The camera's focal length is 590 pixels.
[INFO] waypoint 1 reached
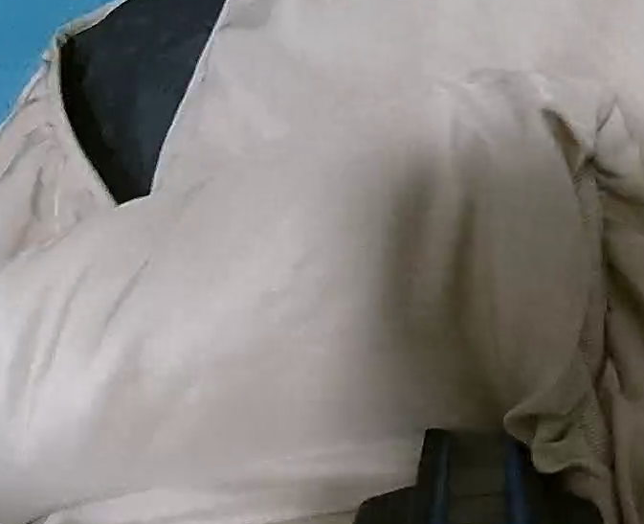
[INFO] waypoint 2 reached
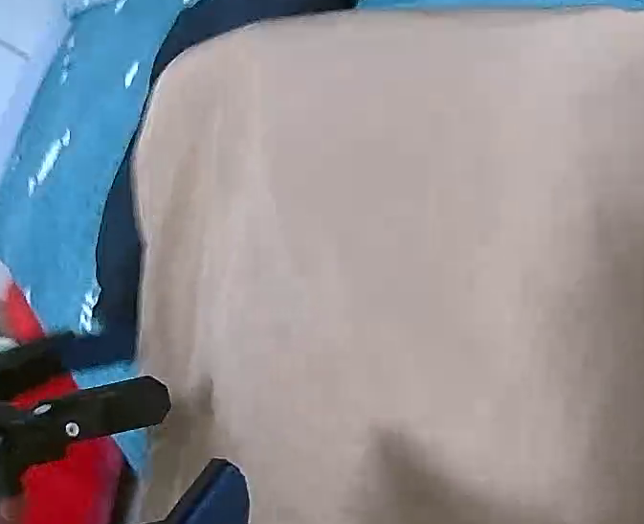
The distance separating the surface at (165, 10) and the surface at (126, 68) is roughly 0.10 m.
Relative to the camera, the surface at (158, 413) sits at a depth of 0.27 m.
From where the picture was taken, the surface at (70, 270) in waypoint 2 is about 0.69 m away.
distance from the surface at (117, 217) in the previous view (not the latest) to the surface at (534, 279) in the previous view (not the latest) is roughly 0.13 m
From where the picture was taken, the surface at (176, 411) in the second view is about 0.27 m away.
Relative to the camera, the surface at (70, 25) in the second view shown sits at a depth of 1.23 m.
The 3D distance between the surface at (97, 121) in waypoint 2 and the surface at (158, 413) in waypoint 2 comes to 0.68 m.
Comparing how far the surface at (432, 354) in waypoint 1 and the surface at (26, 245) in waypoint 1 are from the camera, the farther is the surface at (26, 245) in waypoint 1.
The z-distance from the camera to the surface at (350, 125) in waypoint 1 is 0.15 m.
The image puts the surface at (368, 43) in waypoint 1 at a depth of 0.16 m.
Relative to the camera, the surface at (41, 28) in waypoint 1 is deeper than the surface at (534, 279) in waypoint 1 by 0.25 m.
